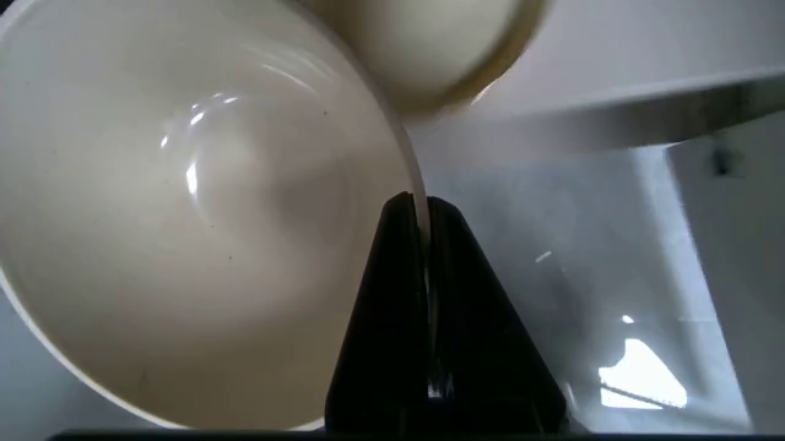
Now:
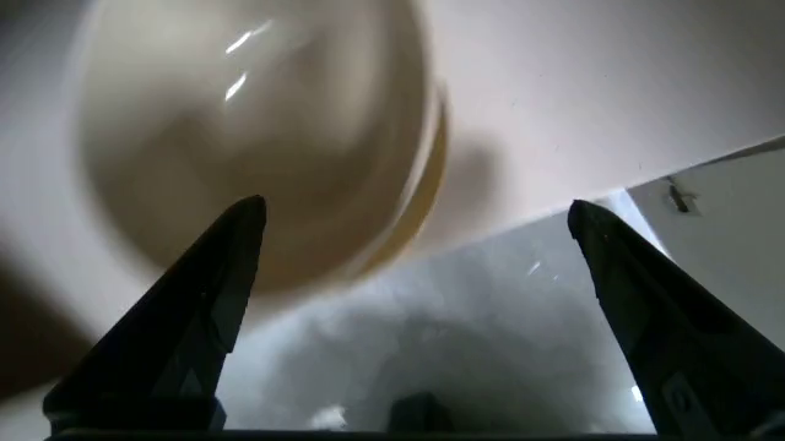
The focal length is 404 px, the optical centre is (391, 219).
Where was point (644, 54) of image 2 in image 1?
out of view
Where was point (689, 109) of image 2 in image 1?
out of view
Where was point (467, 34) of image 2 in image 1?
out of view
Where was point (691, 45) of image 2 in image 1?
out of view
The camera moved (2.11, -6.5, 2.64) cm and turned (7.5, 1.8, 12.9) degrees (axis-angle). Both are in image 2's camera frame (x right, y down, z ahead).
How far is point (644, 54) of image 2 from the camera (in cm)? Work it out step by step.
Match in image 1: out of view, so can't triangulate
Estimated depth ≈ 17.2 cm
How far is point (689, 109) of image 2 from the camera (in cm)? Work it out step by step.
Match in image 1: out of view, so can't triangulate
Estimated depth ≈ 16.6 cm
